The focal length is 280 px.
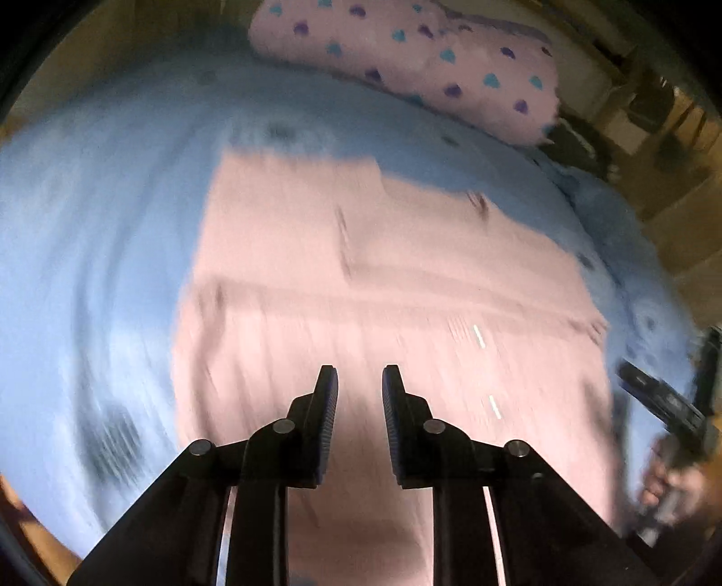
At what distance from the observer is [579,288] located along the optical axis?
36.0 cm

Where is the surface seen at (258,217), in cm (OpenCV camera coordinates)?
(-8.6, -7.1, 21.5)

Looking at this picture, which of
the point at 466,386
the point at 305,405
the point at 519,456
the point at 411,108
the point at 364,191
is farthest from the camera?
the point at 411,108

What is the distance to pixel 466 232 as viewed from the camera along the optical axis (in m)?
0.317

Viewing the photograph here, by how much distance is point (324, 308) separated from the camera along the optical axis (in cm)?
20.1

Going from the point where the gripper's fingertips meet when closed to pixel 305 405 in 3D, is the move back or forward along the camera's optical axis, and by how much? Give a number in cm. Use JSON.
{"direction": "back", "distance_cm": 3.7}

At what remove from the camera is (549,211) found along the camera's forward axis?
19.20 inches

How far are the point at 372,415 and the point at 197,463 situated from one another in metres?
0.125

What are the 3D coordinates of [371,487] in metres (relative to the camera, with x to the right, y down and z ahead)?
(0.006, 0.113, 0.143)

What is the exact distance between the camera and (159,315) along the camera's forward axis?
170 millimetres

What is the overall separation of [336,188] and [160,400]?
25.4 cm

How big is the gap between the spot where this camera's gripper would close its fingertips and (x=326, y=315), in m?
0.077

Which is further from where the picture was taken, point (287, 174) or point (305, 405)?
point (287, 174)

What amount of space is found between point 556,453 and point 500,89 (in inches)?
29.03

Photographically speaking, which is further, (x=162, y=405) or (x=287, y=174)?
(x=287, y=174)

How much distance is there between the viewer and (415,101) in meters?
0.567

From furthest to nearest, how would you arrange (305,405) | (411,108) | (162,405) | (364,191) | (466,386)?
1. (411,108)
2. (364,191)
3. (466,386)
4. (162,405)
5. (305,405)

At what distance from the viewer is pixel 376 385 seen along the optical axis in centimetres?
18.1

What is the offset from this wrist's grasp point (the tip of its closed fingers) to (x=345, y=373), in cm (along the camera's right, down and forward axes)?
(-1.0, 1.2, 4.9)

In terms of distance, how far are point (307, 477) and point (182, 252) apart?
8.48 inches

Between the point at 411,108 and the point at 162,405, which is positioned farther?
the point at 411,108

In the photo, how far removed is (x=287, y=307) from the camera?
190 mm

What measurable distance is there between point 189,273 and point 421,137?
0.451 m

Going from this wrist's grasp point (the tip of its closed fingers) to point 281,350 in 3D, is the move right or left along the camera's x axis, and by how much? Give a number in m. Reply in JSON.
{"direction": "left", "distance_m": 0.051}

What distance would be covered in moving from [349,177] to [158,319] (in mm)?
244

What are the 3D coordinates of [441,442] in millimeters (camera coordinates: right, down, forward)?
(24, 42, 73)

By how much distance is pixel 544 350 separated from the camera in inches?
10.41
